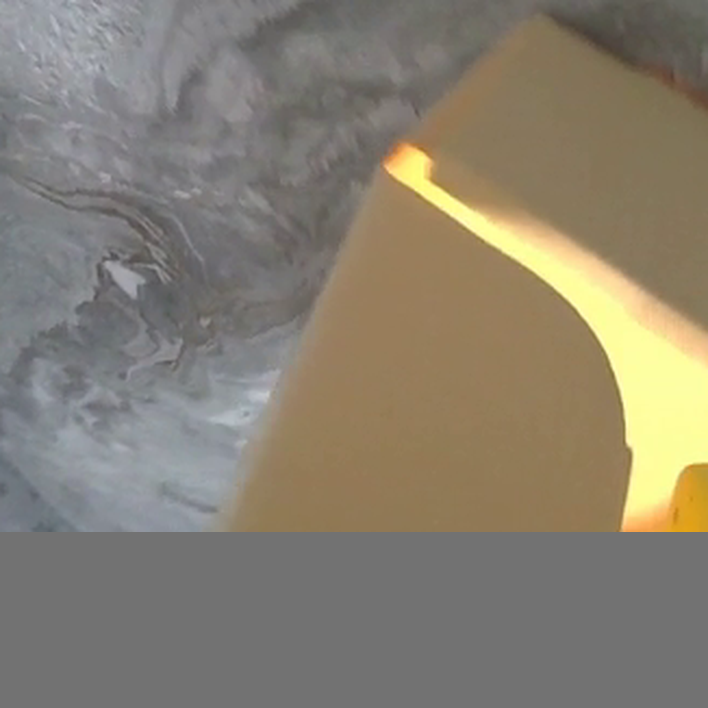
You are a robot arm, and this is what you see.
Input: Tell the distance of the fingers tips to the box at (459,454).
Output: Something like 2 cm.
